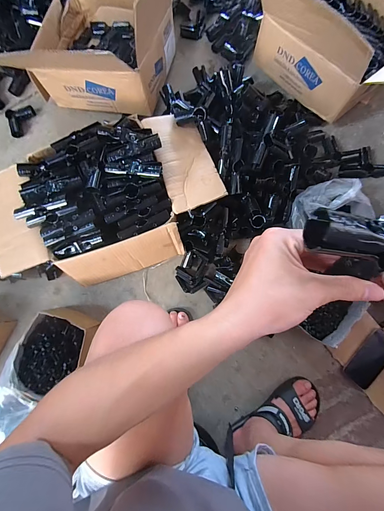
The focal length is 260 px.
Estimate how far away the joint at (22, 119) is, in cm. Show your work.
Edges: (10, 109), (19, 138)
Actual size ≈ 9.5 cm
Apparent size = √((19 − 10)² + (138 − 109)²) = 30 px
Distance from the camera = focal length × actual size ÷ apparent size = 260 × 9.5 ÷ 30 = 82.3 cm
